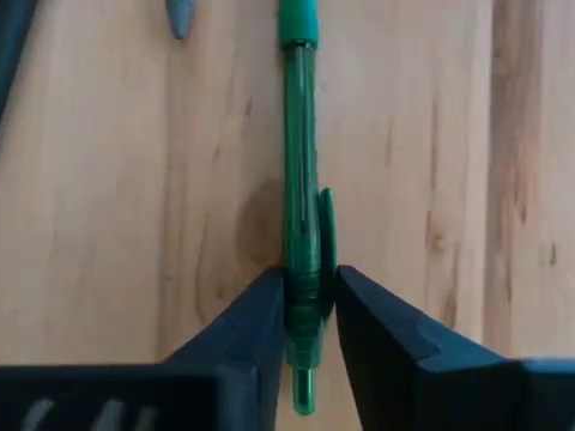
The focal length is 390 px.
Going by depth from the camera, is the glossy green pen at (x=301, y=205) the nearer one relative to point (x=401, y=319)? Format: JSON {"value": false}
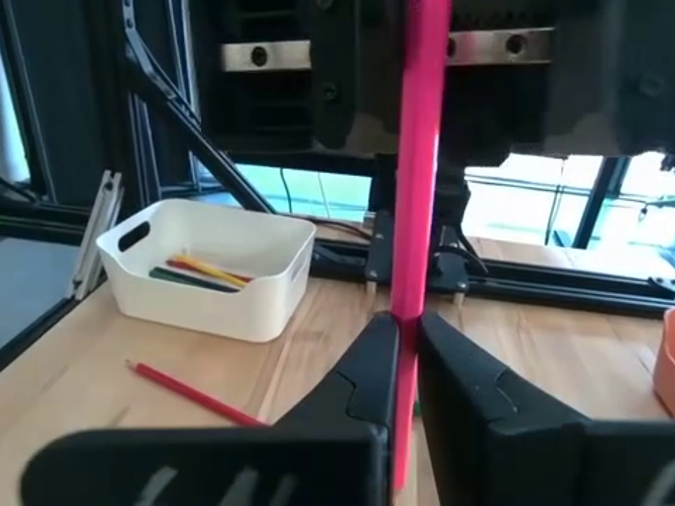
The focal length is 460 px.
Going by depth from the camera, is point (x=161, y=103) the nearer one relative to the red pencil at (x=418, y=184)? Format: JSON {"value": false}
